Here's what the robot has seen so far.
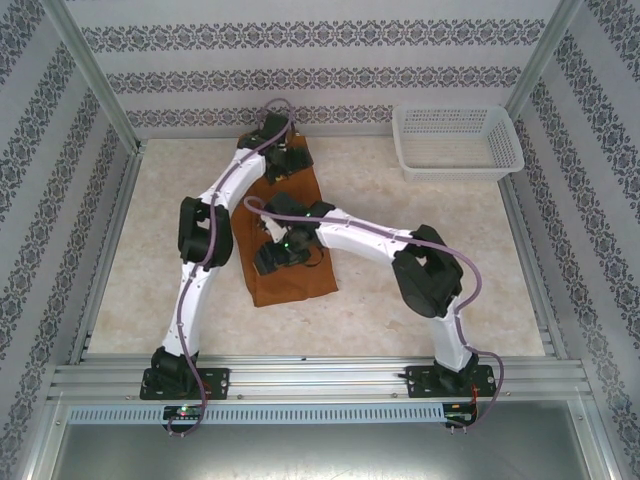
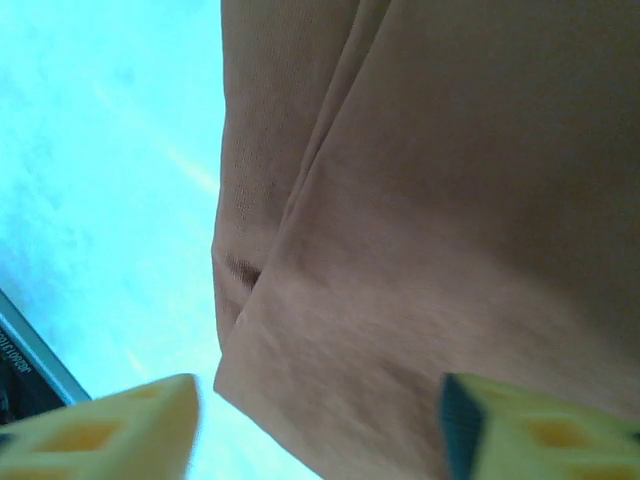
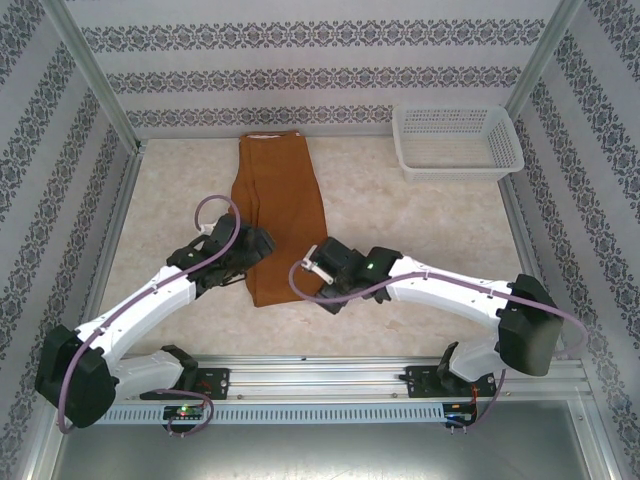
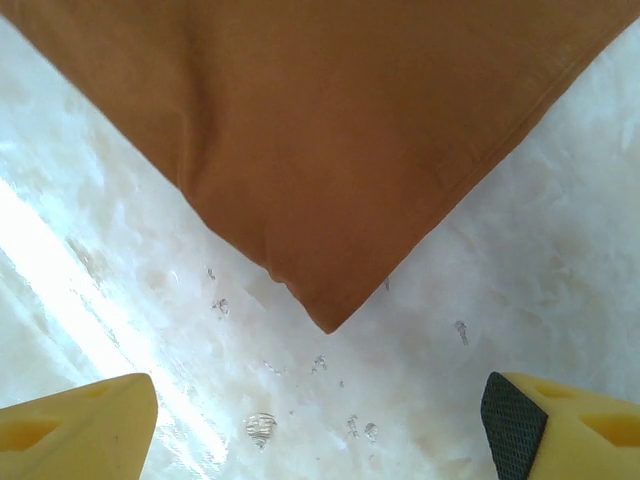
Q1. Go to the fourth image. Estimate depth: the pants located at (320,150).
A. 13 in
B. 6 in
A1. B

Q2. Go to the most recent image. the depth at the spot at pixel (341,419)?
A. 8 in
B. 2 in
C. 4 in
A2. A

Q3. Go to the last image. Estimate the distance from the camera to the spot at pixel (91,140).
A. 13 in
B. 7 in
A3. B

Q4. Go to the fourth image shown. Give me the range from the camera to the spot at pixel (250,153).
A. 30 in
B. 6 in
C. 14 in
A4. B

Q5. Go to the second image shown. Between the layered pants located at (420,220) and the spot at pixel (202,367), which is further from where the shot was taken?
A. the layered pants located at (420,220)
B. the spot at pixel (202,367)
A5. B

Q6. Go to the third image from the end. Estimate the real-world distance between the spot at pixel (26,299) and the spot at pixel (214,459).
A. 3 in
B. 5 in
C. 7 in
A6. C

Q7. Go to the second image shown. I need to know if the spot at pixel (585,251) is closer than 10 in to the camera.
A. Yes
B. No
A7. A

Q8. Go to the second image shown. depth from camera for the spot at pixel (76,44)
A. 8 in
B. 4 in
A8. A

